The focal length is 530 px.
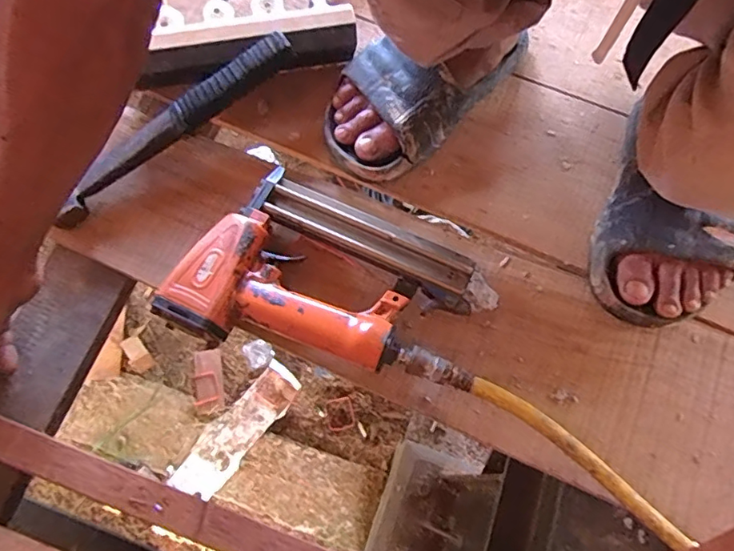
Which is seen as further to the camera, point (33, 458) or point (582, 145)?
point (582, 145)

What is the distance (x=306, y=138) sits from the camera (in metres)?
0.55

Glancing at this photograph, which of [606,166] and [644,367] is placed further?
[606,166]

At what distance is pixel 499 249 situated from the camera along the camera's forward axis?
520 mm

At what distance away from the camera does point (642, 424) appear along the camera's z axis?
0.47 meters

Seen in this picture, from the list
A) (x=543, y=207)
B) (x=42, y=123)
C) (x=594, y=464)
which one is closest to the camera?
(x=42, y=123)

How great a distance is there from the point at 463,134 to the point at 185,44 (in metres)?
0.29

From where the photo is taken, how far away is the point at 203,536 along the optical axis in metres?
0.42

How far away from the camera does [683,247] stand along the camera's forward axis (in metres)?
0.47

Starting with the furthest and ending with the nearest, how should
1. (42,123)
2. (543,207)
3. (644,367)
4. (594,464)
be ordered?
1. (543,207)
2. (644,367)
3. (594,464)
4. (42,123)

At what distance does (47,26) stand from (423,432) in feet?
3.93

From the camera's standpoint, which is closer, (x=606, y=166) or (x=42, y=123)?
(x=42, y=123)

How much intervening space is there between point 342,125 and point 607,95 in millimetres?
295

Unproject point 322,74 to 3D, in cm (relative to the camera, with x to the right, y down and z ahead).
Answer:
(-4.8, -21.4, 56.9)

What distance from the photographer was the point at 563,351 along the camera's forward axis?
49.0 centimetres

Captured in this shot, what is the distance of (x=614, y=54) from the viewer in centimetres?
59.4

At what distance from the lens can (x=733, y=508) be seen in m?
0.45

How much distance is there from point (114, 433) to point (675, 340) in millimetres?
1185

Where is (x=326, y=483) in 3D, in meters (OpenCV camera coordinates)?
(-0.097, 0.492, 1.261)

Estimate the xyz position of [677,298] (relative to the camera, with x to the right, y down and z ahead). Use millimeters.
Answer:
(272, 20, 472)

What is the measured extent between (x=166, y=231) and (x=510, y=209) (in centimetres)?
33.7

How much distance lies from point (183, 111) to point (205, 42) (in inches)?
2.98

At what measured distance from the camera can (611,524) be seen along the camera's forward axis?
0.45 m
